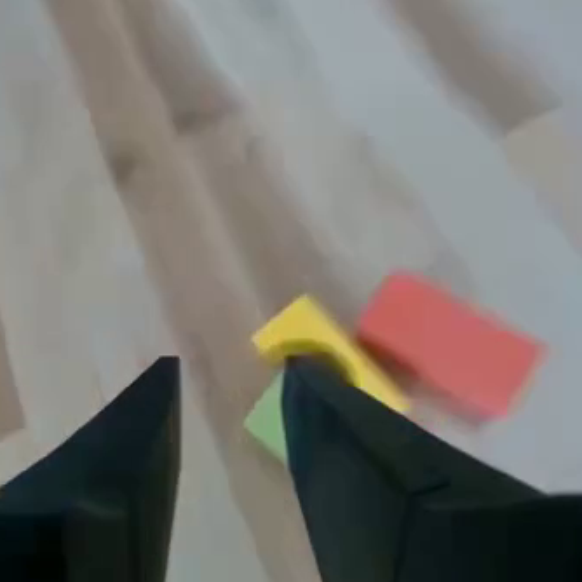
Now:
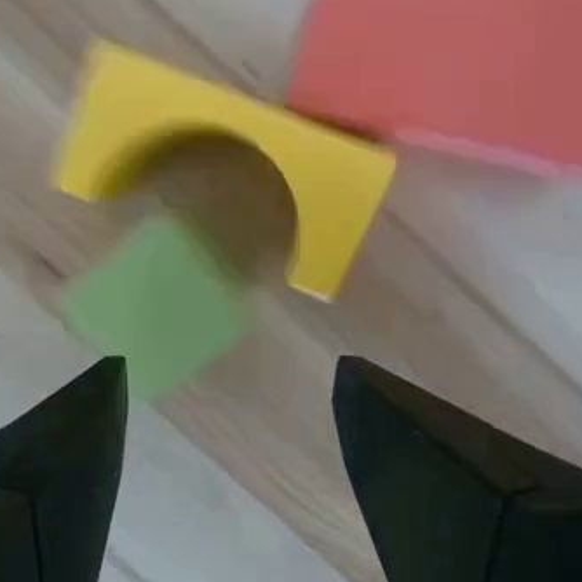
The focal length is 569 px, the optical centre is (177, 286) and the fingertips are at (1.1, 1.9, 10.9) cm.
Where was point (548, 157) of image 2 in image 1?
[468, 391]
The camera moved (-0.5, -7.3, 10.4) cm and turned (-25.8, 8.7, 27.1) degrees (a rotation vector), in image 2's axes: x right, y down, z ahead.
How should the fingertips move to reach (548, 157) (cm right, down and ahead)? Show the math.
In image 1: (468, 391)
Lens distortion: small
Corrected for the turn = (468, 391) rotated by (25.8, -8.7, -27.1) degrees = (339, 13)
Shift in x = 339 − 548 = -209 px
Pixels from centre = 339 − 177 = 162 px
Depth = (focal length × move right − pixels from centre × move ahead) ÷ shift = (569 × (-0.5) − 162 × 10.4) ÷ (-209) = (-284.5 − 1684.8) ÷ (-209) = -1969.3 ÷ (-209) = 9.4 cm
Right of the camera = (x − centre x) × depth ÷ focal length = (548 − 177) × 9.4 ÷ 569 = 6.1 cm
Down from the camera = (y − centre y) × depth ÷ focal length = (157 − 286) × 9.4 ÷ 569 = -2.1 cm
From the fingertips = (right, down, depth) − fingertips = (6.1, -2.1, 9.4) − (1.1, 1.9, 10.9) = (5.0, -4.0, -1.5) cm
If I closed now, would that point be between the fingertips? no
